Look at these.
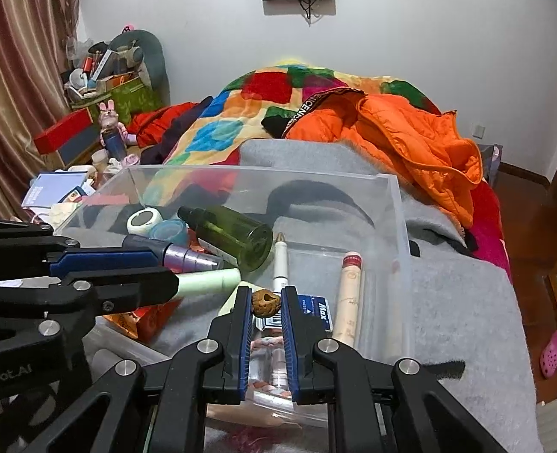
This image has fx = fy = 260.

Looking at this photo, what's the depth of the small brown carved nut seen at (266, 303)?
Its depth is about 11.4 cm.
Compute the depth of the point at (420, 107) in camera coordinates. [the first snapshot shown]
Roughly 64.8 cm.
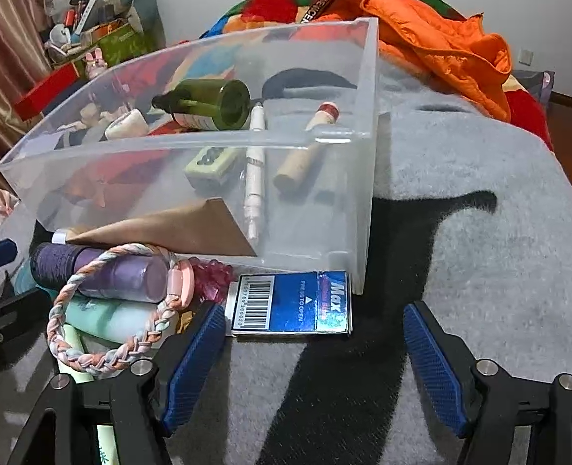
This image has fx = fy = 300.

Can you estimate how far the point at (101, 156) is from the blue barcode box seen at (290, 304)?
It comes to 9.7 cm.
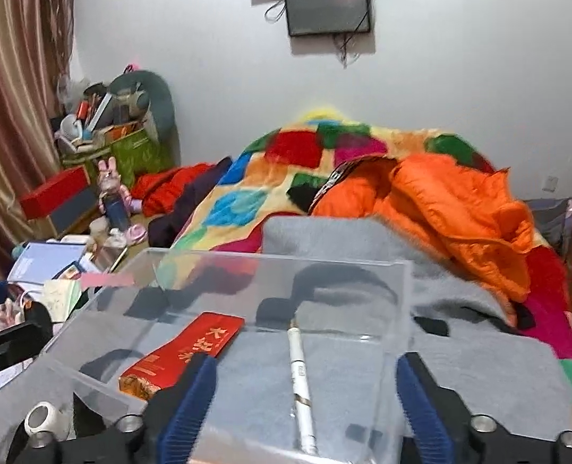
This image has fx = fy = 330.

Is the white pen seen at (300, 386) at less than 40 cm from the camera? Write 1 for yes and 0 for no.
1
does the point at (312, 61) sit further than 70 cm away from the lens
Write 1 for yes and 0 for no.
1
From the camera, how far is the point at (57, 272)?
About 77.1 cm.
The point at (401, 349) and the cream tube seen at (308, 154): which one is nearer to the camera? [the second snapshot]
The closer one is the cream tube seen at (308, 154).
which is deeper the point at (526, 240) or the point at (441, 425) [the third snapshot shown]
Looks like the point at (526, 240).
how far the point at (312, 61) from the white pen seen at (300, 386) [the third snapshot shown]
Somewhere around 164.2 cm.
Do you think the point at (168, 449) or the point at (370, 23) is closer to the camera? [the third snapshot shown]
I'd say the point at (168, 449).
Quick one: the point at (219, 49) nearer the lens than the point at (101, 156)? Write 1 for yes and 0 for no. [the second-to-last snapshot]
0
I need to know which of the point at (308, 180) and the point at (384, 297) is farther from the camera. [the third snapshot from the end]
The point at (308, 180) is further.
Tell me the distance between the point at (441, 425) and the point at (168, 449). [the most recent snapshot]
6.6 cm or so.
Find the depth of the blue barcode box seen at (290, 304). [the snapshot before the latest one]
11.8 cm from the camera.
